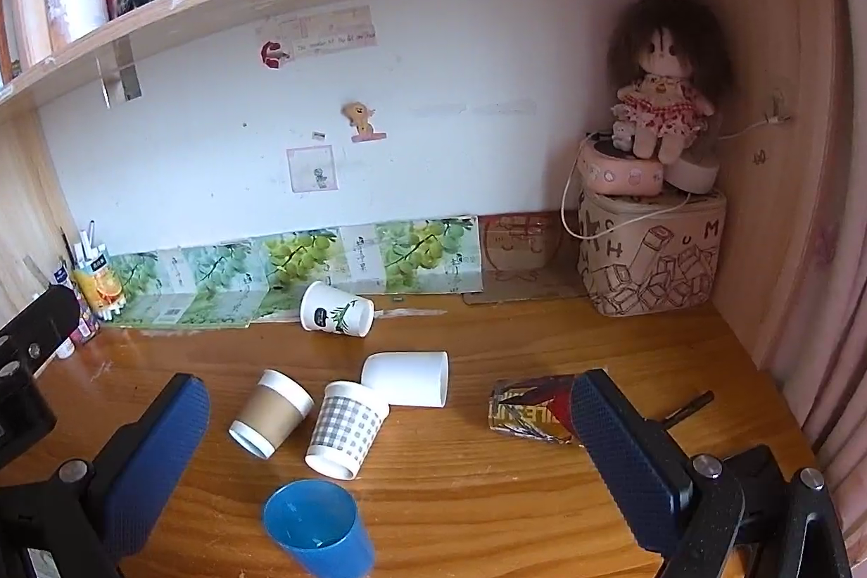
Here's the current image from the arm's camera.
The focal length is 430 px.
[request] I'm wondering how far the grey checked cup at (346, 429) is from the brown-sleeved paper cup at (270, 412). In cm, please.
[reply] 9.1 centimeters
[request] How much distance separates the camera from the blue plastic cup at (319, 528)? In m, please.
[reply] 0.314 meters
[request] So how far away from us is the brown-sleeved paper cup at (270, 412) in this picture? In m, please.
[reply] 0.423 meters
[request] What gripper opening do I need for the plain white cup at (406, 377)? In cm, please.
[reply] 6.1 centimeters
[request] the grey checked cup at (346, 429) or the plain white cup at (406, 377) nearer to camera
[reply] the grey checked cup
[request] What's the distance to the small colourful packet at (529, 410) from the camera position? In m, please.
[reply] 0.373 meters
